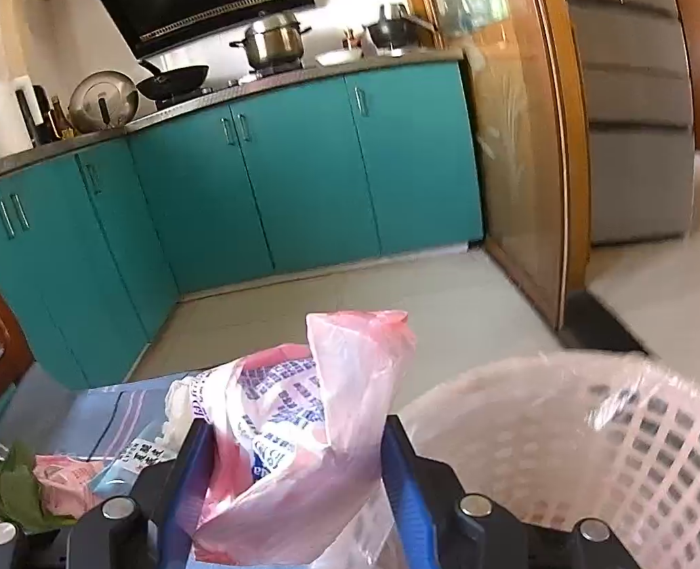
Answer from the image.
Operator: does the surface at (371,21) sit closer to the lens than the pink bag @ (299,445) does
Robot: no
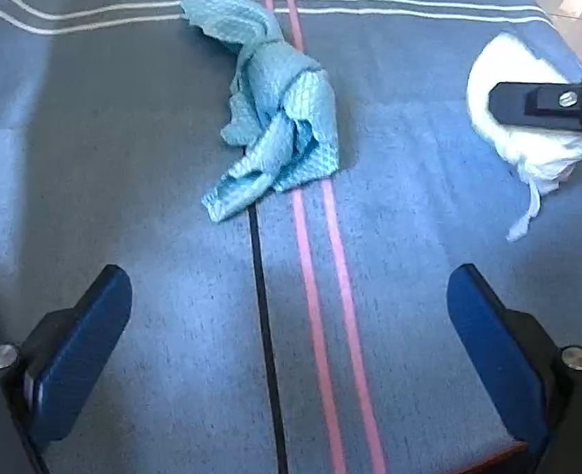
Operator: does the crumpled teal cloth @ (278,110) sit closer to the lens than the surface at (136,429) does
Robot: no
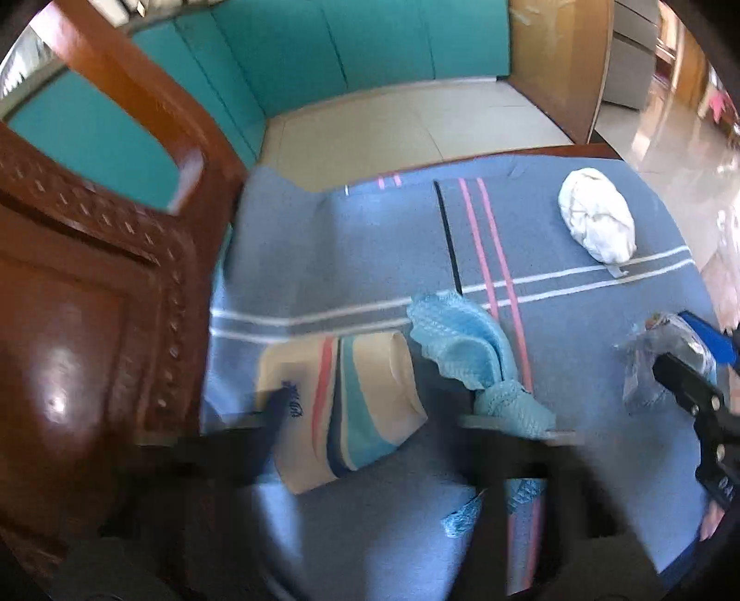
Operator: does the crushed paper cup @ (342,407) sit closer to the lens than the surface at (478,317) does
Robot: yes
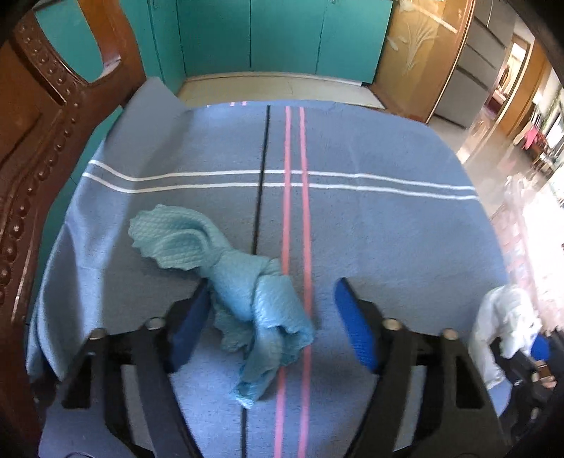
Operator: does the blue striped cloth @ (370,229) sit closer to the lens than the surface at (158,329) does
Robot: no
